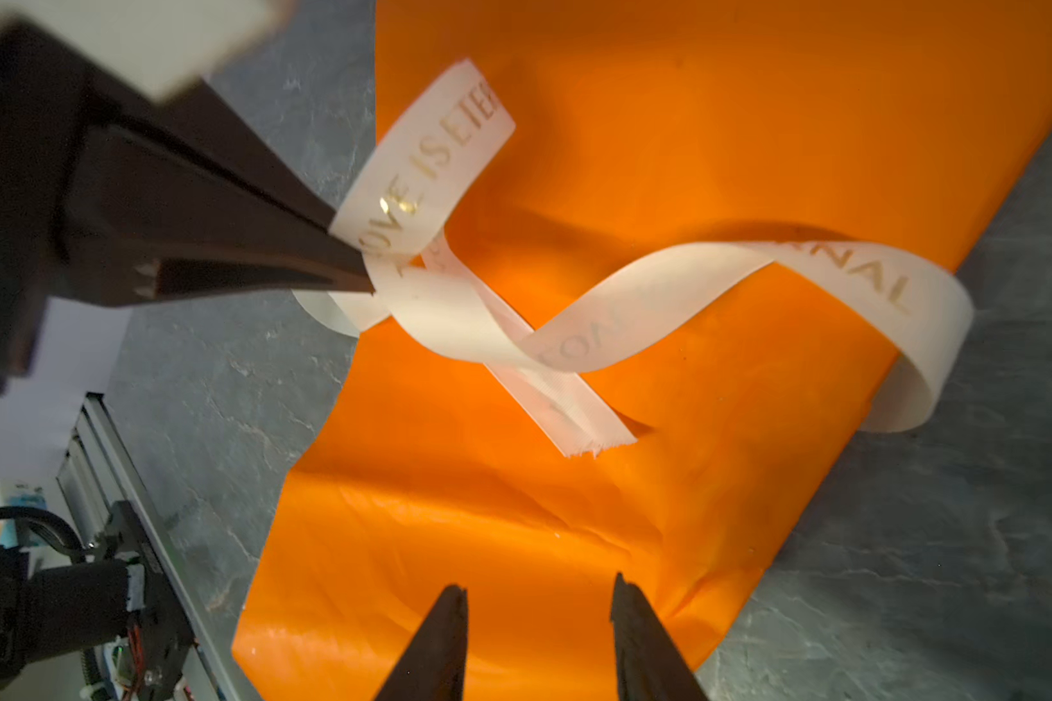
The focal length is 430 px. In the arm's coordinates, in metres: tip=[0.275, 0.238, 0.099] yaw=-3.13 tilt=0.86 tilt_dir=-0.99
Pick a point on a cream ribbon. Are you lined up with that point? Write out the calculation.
Cream ribbon: pixel (444, 140)
Going straight down, the gripper lands at: (636, 557)
Error right in the picture ≈ -0.027 m
Error up in the picture ≈ 0.117 m
Picture right, in the arm's axes = (cos(yaw), sin(yaw)) = (cos(-3.13), sin(-3.13)) = (-1.000, -0.012)
Picture up, in the arm's axes = (-sin(yaw), cos(yaw)) = (0.012, -1.000)
Move = error right × picture right + error up × picture up = -0.027 × (-1.000, -0.012) + 0.117 × (0.012, -1.000) = (0.028, -0.117) m
New position = tip + move = (0.275, 0.238) + (0.028, -0.117) = (0.303, 0.121) m
Length of the move = √(0.028² + (-0.117)²) = 0.120 m
Lined up (within 0.02 m)? 0.120 ≥ 0.02, so no
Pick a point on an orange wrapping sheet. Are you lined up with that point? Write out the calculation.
Orange wrapping sheet: pixel (786, 115)
Going straight down, the gripper lands at: (636, 557)
Error right in the picture ≈ 0.060 m
Error up in the picture ≈ 0.122 m
Picture right, in the arm's axes = (cos(yaw), sin(yaw)) = (cos(-3.13), sin(-3.13)) = (-1.000, -0.012)
Picture up, in the arm's axes = (-sin(yaw), cos(yaw)) = (0.012, -1.000)
Move = error right × picture right + error up × picture up = 0.060 × (-1.000, -0.012) + 0.122 × (0.012, -1.000) = (-0.059, -0.123) m
New position = tip + move = (0.275, 0.238) + (-0.059, -0.123) = (0.216, 0.115) m
Length of the move = √((-0.059)² + (-0.123)²) = 0.136 m
Lined up (within 0.02 m)? 0.136 ≥ 0.02, so no
